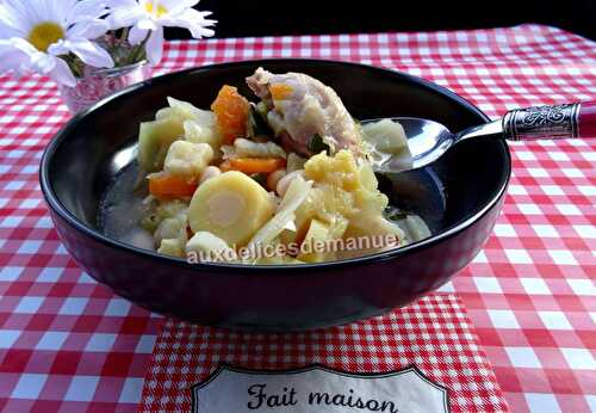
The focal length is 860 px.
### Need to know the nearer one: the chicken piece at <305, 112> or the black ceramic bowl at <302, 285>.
The black ceramic bowl is in front.

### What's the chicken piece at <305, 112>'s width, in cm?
About 3.6 cm.

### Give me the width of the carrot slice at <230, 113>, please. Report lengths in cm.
Around 1.7 cm, I'd say.

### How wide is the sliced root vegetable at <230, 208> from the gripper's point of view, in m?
Around 0.036 m, I'd say.

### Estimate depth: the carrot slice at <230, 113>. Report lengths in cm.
44.0 cm or so.

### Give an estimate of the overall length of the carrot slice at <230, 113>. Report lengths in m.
My estimate is 0.029 m.

